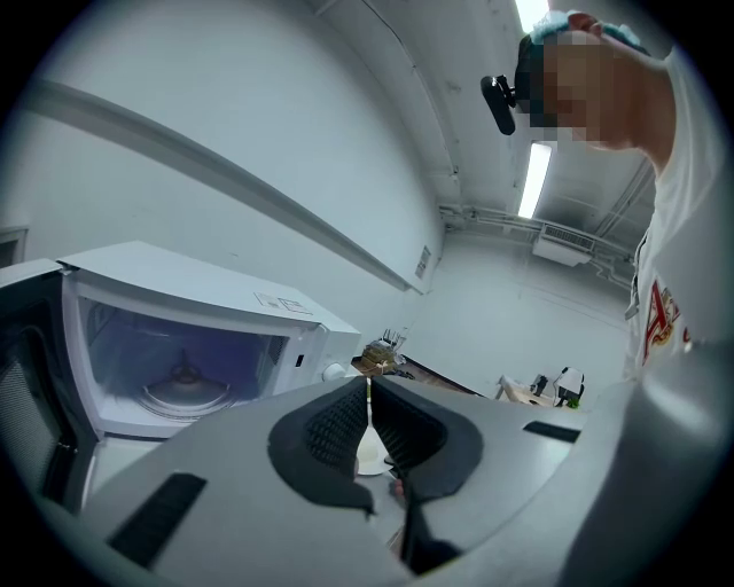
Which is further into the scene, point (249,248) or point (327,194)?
point (327,194)
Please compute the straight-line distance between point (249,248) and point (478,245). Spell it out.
three hundred seventy-four centimetres
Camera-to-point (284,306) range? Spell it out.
twenty-seven centimetres
